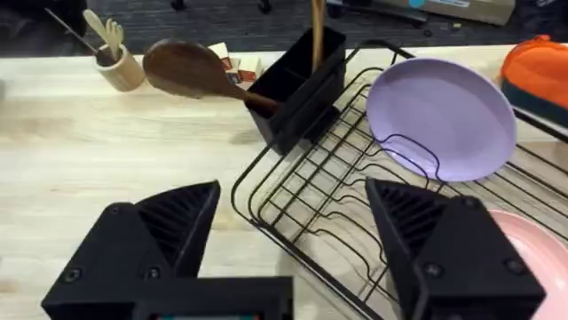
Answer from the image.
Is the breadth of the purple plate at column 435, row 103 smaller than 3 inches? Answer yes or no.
No.
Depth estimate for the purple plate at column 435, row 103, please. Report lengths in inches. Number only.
15.7
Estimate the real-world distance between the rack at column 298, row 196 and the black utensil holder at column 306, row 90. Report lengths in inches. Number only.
6.1
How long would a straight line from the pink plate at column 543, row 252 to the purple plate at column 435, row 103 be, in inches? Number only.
8.2
